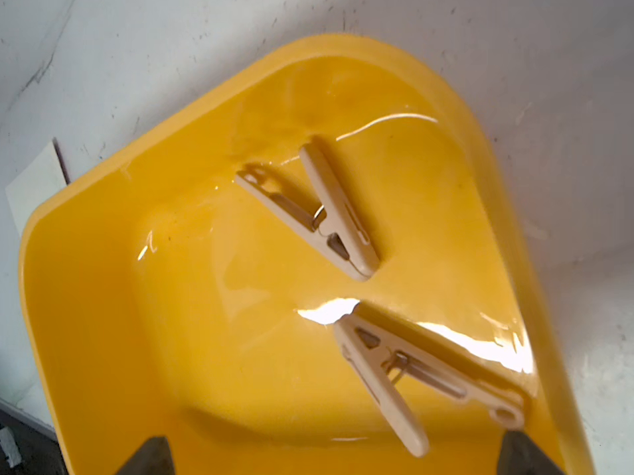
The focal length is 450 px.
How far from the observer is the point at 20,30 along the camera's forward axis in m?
0.32

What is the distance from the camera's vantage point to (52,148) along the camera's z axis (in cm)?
31.7

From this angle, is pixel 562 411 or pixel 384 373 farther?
pixel 384 373

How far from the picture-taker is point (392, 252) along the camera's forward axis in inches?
7.36

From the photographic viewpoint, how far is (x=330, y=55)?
11.7 cm

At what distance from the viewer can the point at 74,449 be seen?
9.44 inches

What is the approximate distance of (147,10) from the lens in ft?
0.80

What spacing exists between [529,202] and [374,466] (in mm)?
124

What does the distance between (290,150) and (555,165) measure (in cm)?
10.7

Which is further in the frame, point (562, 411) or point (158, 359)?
point (158, 359)

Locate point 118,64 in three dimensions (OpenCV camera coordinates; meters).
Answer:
(-0.119, -0.098, 0.265)

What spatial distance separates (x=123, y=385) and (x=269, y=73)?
0.21 m

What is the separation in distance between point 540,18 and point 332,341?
0.15m

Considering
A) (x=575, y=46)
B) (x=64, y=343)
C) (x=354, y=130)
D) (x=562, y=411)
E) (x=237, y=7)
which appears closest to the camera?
(x=562, y=411)

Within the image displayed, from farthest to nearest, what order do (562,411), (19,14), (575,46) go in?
(19,14), (575,46), (562,411)

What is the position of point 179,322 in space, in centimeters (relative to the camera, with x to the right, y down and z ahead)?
(-8.2, 4.6, 27.3)

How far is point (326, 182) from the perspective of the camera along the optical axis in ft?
0.61

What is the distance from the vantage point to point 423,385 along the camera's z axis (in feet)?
0.63

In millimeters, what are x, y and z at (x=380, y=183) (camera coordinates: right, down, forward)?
(27, -22, 184)

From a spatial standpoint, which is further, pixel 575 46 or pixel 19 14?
pixel 19 14

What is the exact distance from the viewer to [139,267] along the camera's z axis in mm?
274

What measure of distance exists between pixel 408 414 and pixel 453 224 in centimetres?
7.5

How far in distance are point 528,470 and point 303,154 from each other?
13.6 cm
